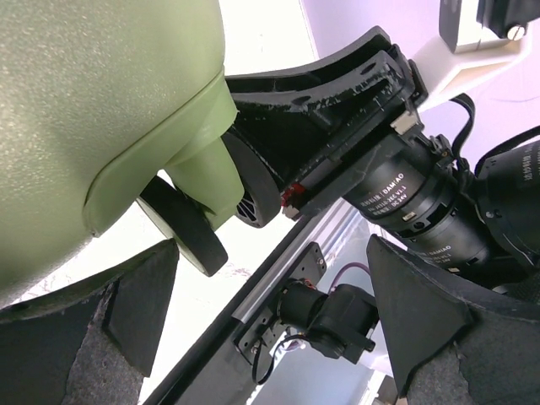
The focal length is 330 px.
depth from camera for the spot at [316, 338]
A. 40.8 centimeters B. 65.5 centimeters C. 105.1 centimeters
A

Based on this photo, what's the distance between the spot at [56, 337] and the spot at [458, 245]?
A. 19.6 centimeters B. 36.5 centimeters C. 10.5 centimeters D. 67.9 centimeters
A

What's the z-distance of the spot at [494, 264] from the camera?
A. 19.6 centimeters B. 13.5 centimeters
A

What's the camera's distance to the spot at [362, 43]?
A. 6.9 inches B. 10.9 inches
A

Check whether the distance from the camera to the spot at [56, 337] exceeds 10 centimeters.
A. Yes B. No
B

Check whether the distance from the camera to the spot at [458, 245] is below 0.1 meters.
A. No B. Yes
A

